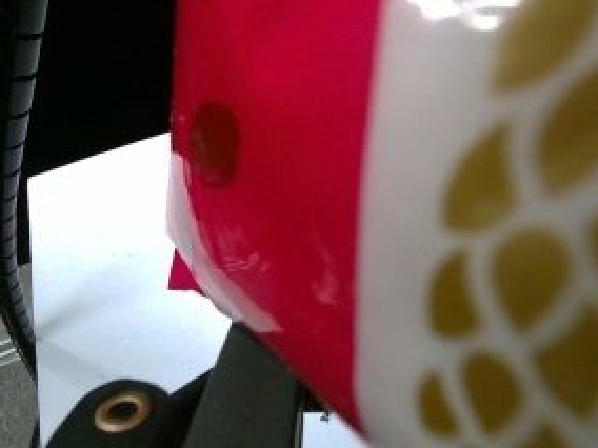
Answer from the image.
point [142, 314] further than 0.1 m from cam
yep
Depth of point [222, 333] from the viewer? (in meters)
0.225 m.
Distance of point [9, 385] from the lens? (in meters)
It's about 1.031 m away.
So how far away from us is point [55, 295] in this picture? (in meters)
Maybe 0.258 m.
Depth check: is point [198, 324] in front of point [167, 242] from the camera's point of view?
yep
